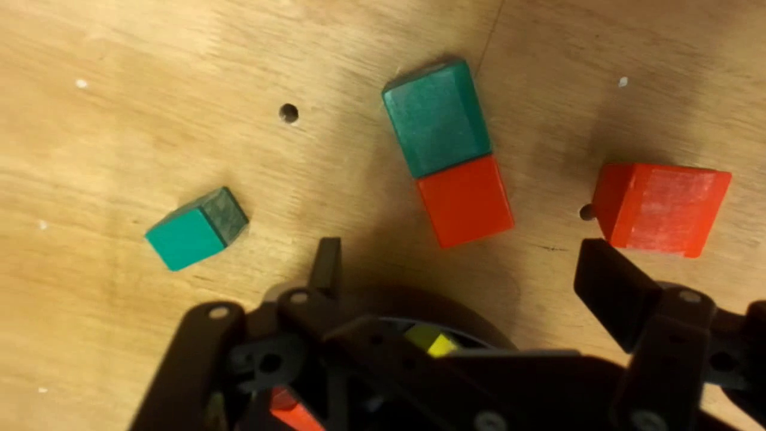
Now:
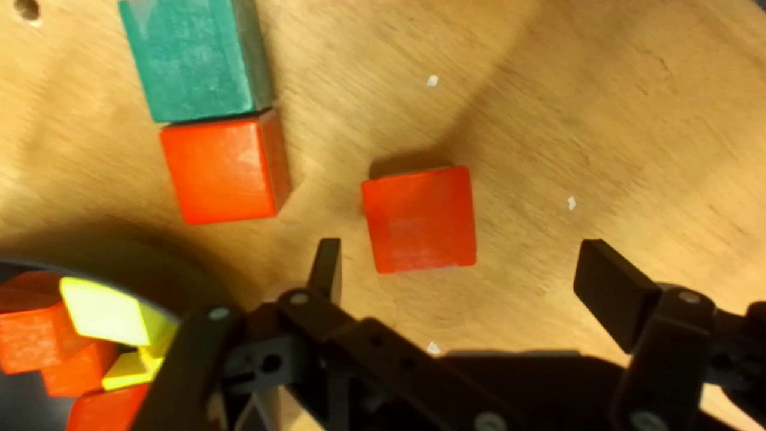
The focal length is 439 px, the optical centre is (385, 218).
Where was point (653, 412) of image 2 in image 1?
on the gripper
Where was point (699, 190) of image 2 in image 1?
out of view
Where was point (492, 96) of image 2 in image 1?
[683, 81]
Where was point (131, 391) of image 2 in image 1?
hidden
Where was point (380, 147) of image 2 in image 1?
[580, 149]
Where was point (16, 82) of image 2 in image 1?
[285, 170]
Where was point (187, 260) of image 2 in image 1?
[425, 279]
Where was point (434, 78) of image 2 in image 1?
[624, 79]
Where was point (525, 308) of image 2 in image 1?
[739, 262]
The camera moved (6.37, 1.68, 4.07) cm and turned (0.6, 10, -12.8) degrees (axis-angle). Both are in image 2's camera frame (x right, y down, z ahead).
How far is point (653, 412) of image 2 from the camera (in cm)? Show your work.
Same point in image 1: it moves with the camera, so can't triangulate
Estimated depth ~ 7.0 cm
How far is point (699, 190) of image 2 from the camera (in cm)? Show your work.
Same point in image 1: out of view, so can't triangulate
Estimated depth ~ 19.5 cm
